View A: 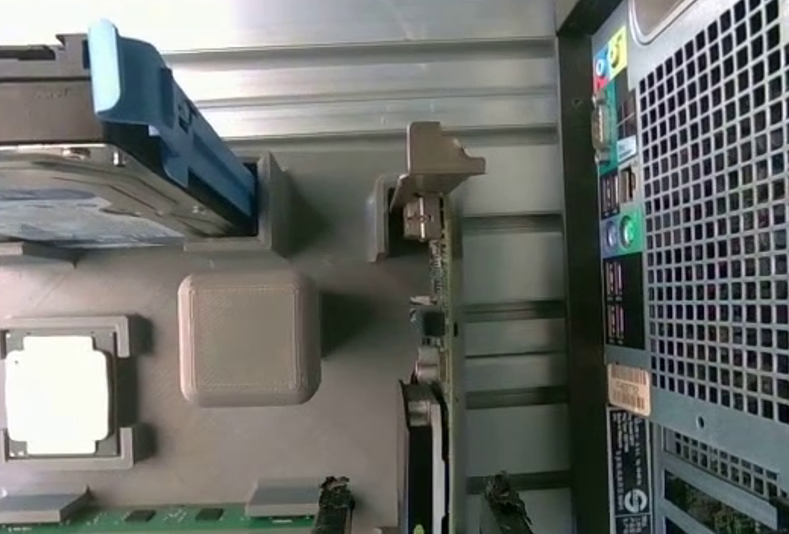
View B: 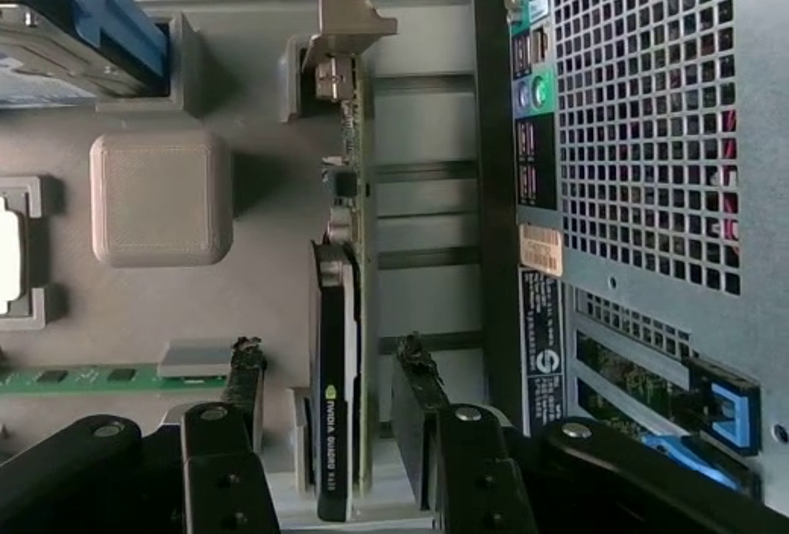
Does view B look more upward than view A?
No.

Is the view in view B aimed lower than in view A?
Yes.

